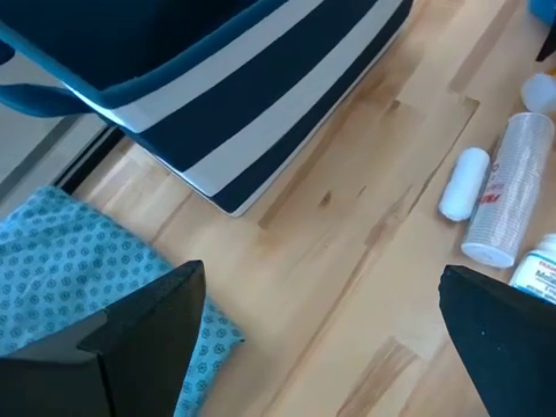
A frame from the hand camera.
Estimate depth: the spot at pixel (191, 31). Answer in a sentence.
The spot at pixel (191, 31) has a depth from the camera of 50.9 centimetres.
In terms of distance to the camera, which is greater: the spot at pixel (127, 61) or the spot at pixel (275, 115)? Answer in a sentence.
As for the spot at pixel (127, 61) and the spot at pixel (275, 115), the farther away is the spot at pixel (127, 61).
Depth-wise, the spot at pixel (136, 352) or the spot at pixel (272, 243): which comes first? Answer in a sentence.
Looking at the spot at pixel (136, 352) and the spot at pixel (272, 243), the camera sits closer to the spot at pixel (136, 352).
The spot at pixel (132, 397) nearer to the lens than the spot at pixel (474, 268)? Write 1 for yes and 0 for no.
1
